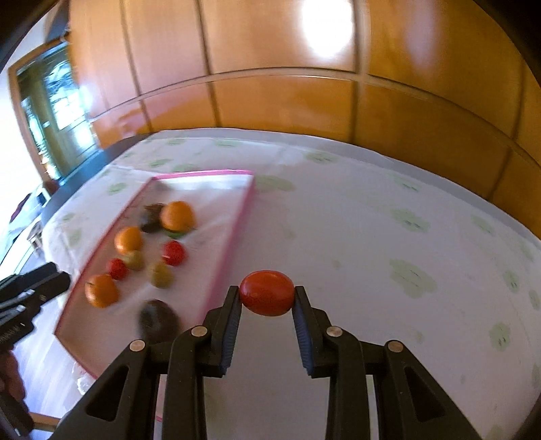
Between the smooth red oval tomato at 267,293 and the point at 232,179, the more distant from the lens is the point at 232,179.
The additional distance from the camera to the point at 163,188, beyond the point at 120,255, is 9.0 cm.
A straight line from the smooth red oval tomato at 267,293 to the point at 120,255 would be 24.1 cm long.
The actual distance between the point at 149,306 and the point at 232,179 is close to 20.7 cm.
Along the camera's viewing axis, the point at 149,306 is 15.6 cm out.
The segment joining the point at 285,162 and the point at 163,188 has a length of 22.0 cm.
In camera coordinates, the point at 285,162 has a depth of 35.2 cm.
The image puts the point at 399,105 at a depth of 29.2 cm.
